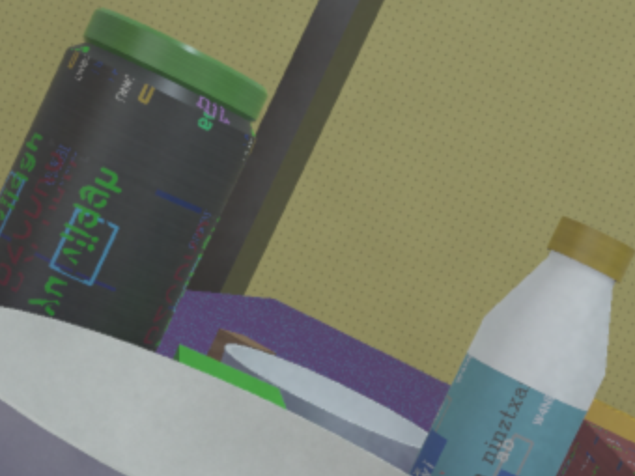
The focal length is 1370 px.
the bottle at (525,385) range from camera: 47.4 centimeters.
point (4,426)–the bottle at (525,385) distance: 23.4 centimeters.
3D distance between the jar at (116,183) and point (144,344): 6.7 centimeters.
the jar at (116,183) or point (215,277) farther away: Point (215,277).
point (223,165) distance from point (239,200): 156.9 centimeters.
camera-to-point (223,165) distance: 53.8 centimeters.
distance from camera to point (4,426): 28.5 centimeters.
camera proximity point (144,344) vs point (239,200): Point (144,344).
